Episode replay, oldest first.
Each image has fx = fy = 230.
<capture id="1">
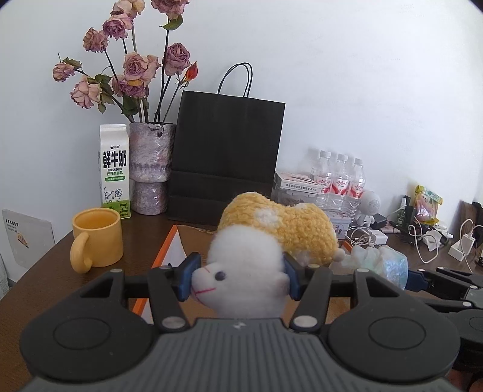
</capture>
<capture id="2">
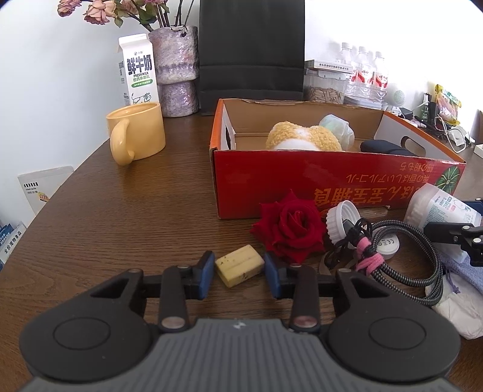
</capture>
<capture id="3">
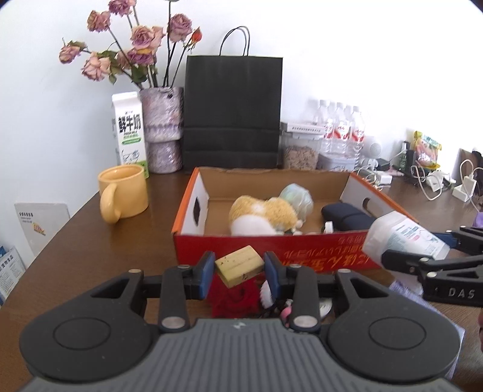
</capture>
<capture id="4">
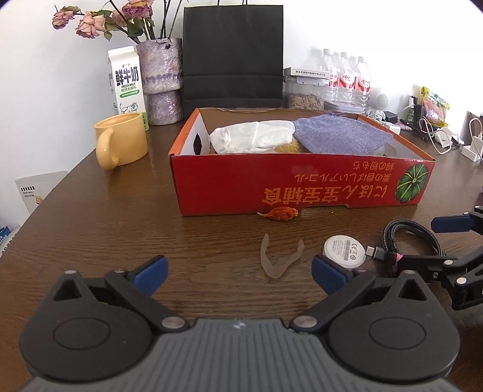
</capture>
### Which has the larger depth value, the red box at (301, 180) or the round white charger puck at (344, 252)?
The red box

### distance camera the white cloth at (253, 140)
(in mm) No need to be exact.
About 251 mm

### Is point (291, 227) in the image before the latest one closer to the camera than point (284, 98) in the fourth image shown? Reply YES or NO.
YES

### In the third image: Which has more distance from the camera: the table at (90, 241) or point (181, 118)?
Point (181, 118)

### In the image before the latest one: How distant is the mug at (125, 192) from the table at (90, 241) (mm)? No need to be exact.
About 105 mm

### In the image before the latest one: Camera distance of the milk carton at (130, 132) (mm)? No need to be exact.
About 492 mm

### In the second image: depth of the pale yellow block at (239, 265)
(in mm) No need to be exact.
About 154 mm

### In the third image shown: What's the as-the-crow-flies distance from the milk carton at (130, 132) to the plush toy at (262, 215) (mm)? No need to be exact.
About 404 mm

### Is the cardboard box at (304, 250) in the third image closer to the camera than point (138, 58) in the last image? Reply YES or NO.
YES

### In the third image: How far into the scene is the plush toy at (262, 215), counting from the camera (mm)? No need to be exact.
About 303 mm

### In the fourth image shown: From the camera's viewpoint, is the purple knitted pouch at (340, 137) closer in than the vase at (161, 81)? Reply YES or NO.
YES

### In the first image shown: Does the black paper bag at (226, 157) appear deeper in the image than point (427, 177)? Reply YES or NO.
NO

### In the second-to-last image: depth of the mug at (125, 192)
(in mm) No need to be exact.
About 357 mm

